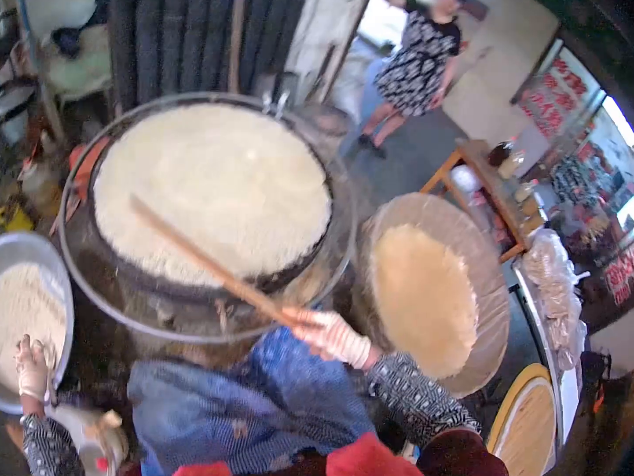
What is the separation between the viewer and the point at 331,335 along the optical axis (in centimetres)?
42.1

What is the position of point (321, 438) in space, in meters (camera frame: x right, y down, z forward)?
(0.028, 0.374, 0.409)

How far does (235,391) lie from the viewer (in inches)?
20.31

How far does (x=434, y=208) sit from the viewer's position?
3.394ft

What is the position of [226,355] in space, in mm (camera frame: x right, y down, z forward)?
(-307, 418, 854)

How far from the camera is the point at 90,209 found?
45.0cm

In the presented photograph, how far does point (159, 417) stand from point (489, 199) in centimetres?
135.8

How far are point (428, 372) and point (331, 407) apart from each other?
57.3cm

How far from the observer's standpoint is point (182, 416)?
0.381 metres

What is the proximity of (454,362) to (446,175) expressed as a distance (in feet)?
2.576

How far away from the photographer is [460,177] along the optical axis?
1079 millimetres

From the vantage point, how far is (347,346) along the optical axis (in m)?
0.418

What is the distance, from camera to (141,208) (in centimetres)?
48.0

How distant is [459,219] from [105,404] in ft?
4.847

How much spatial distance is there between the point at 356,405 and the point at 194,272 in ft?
1.419

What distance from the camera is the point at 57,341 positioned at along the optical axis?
1.471 ft

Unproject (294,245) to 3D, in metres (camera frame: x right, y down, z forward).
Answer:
(-0.050, 0.017, 0.592)

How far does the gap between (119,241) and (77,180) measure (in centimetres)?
25.0
